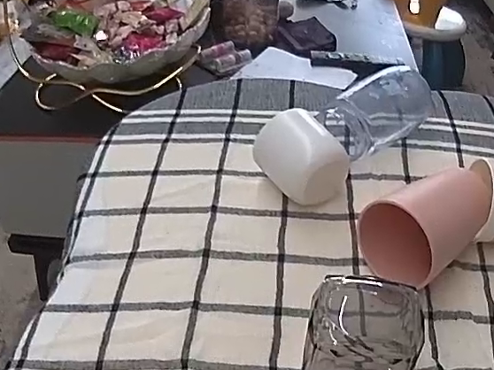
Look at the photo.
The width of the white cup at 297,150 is 3.3 inches.
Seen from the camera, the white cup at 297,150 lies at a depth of 17.2 inches.
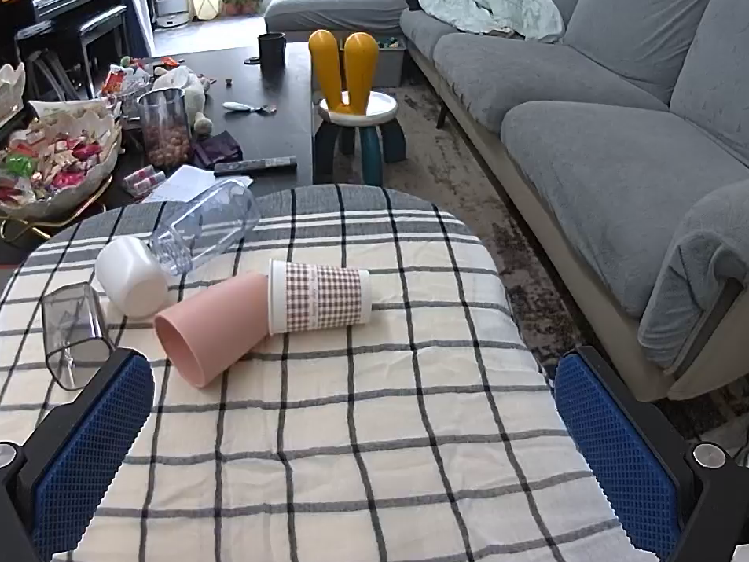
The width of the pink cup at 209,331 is 2.6 inches.
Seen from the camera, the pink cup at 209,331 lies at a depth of 14.6 inches.
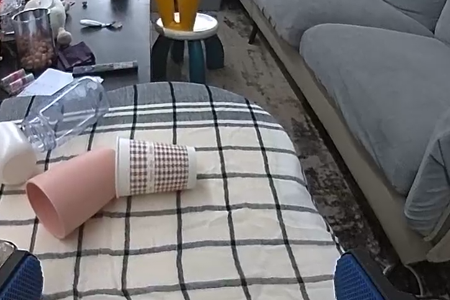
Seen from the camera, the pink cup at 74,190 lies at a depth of 15.1 inches.
